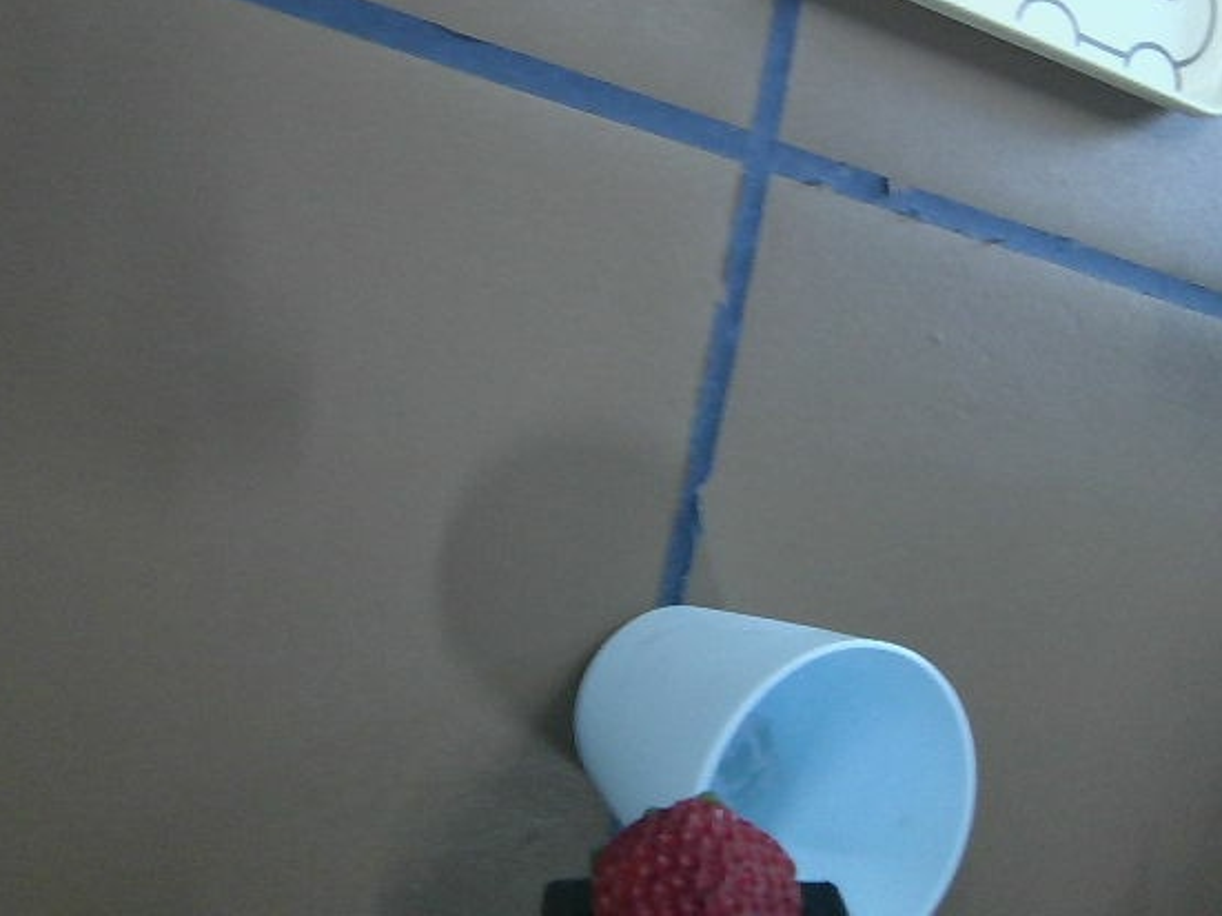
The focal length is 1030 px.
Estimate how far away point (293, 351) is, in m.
0.251
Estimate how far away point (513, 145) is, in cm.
27.3
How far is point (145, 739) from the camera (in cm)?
24.0
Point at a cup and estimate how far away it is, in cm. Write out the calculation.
Location: (832, 737)
Edge pixels: (587, 667), (972, 816)
Size in pixels = sqrt((972 - 587)**2 + (816 - 667)**2) = 413 px
Real size ~ 10.2 cm
Depth = focal length * real size / size in pixels = 1030 * 10.2 / 413 = 25.4 cm
